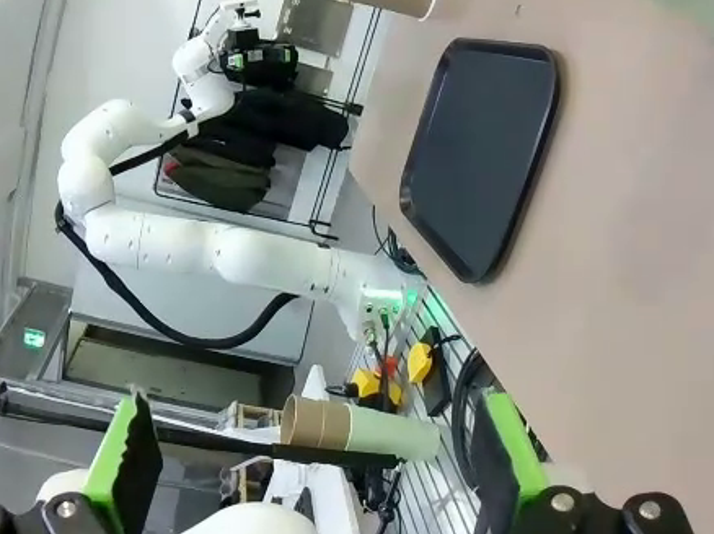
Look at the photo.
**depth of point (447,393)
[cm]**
Point (447,393) has a depth from the camera of 92.6 centimetres.

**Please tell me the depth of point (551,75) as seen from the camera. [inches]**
Point (551,75) appears at a camera distance of 21.1 inches.

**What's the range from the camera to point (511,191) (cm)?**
From the viewpoint of this photo, point (511,191) is 59.7 centimetres away.

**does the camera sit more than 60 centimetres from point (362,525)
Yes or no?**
yes

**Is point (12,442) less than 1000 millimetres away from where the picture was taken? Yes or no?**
no

